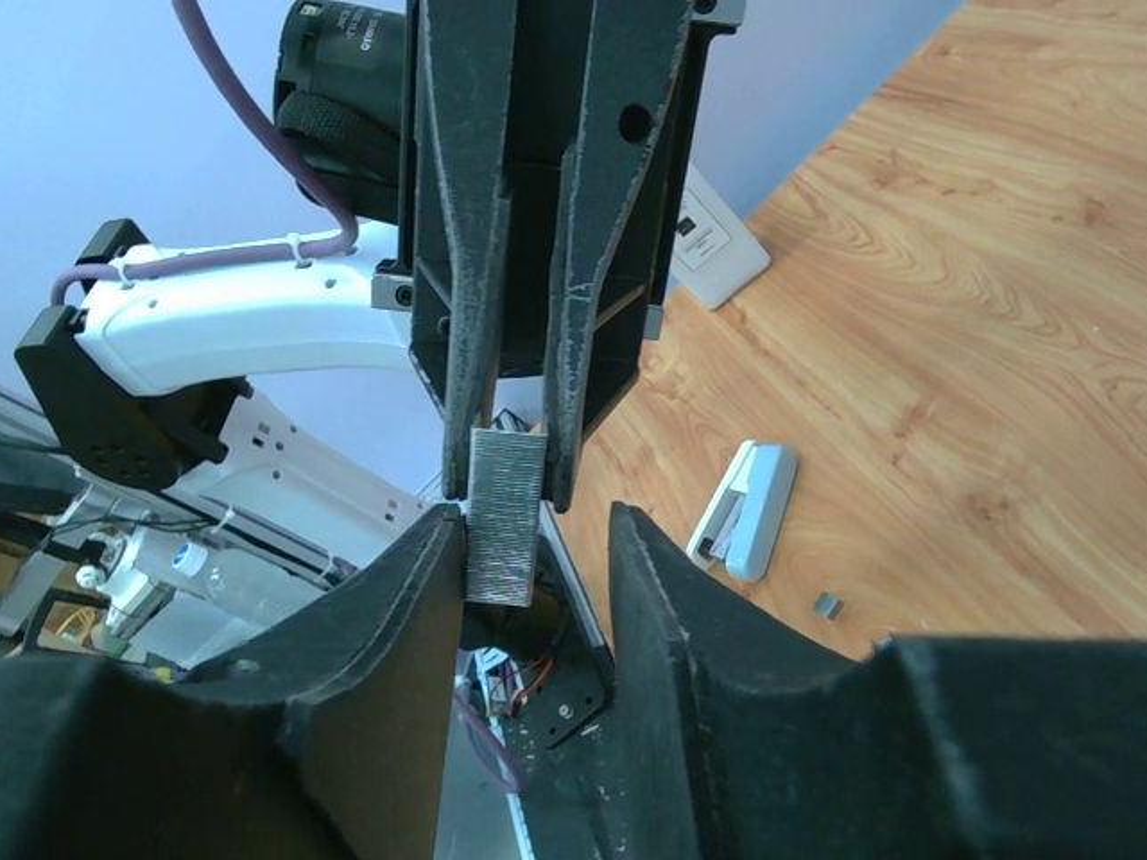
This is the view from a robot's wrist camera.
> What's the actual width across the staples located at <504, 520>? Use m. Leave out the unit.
0.012
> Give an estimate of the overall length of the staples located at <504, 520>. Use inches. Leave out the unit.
1.3
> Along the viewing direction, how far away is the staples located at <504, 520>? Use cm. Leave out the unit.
13.2
